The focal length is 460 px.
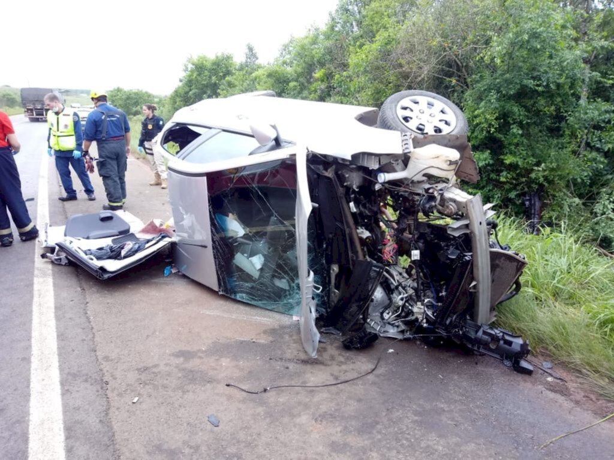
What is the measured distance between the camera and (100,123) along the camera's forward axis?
6.56 metres

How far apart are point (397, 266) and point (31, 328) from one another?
9.50ft

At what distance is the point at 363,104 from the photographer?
987 cm

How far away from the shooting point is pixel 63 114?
7141 millimetres

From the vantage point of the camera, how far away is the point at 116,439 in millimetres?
2424

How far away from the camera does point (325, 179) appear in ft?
10.7

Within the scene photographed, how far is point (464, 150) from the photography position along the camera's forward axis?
11.0 feet

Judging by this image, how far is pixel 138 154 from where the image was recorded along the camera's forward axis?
14.1 meters

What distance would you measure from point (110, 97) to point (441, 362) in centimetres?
3600

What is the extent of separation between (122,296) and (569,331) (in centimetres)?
372

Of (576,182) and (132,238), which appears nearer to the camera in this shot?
(132,238)

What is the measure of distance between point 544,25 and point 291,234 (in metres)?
5.77

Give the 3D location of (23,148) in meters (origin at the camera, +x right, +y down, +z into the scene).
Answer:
(-9.03, -2.59, 14.53)

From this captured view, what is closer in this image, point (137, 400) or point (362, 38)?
point (137, 400)

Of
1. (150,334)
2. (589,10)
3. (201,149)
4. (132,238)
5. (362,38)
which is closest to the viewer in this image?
(150,334)

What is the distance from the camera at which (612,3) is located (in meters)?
8.63

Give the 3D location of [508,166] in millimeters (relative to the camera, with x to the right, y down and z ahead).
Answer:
(3321, -1054, 7527)

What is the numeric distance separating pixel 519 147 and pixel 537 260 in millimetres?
3469

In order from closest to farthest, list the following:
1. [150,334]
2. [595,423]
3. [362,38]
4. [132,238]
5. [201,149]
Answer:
[595,423]
[150,334]
[201,149]
[132,238]
[362,38]

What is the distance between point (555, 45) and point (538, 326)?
5156 millimetres

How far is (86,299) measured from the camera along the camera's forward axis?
4039mm

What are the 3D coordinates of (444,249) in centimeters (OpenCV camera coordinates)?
(97, 14, 322)

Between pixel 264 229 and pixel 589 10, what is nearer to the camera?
pixel 264 229
